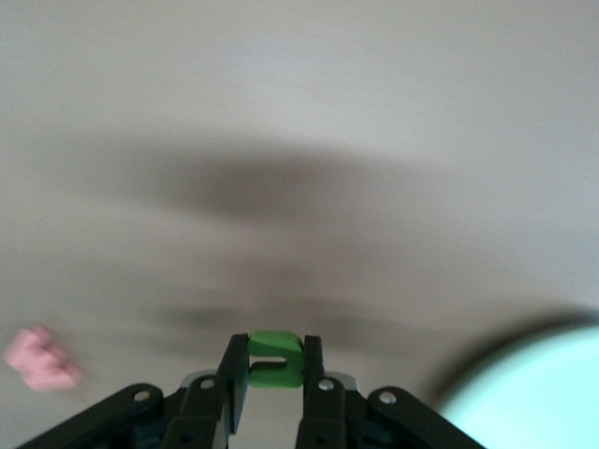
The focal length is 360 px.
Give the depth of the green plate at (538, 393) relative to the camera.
approximately 20.3 centimeters

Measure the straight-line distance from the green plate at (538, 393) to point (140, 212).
approximately 24.0 centimeters

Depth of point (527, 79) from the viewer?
approximately 17.0 centimeters

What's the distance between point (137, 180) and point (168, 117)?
approximately 3.5 centimeters

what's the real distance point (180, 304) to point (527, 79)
approximately 20.8 centimeters

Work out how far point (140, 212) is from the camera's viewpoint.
approximately 18.5 centimeters

